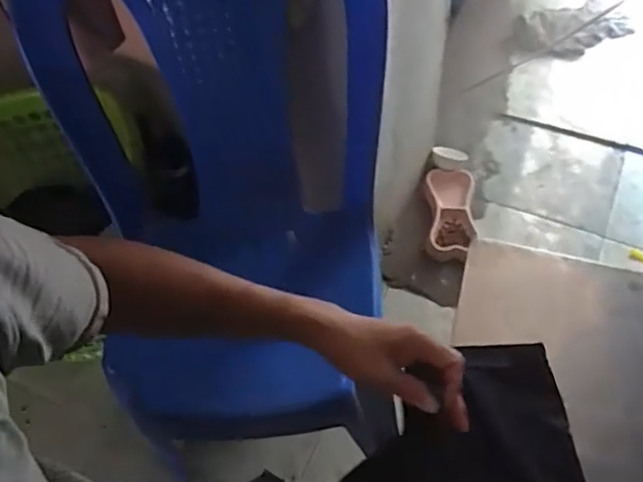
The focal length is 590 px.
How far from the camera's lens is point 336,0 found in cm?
72.7

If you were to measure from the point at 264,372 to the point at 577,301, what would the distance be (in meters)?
0.374

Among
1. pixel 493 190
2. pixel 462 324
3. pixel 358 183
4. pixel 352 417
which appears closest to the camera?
pixel 462 324

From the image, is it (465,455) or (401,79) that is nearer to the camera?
(465,455)

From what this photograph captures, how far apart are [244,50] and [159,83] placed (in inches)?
23.98

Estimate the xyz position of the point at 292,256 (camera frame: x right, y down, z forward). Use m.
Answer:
(-0.044, 0.024, 0.910)

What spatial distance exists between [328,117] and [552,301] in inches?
14.31

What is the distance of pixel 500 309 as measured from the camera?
641mm

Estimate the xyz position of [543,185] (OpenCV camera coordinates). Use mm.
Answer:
(551, -136, 1437)

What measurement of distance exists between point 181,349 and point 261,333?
0.224m

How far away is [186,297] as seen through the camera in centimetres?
52.5

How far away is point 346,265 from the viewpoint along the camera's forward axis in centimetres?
89.6

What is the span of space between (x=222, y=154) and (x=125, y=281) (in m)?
0.316

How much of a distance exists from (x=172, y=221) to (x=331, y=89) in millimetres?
316

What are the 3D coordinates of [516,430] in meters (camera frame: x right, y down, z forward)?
(0.191, 0.185, 0.569)

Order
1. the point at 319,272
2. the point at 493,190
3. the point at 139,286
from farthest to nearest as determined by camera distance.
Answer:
the point at 493,190
the point at 319,272
the point at 139,286

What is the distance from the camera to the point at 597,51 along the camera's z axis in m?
2.030

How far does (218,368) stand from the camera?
72.6 cm

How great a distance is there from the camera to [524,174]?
4.937 feet

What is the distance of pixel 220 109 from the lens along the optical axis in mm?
766

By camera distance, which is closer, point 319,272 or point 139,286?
point 139,286

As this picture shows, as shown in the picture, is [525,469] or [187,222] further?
[187,222]

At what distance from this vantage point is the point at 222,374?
72.7 centimetres
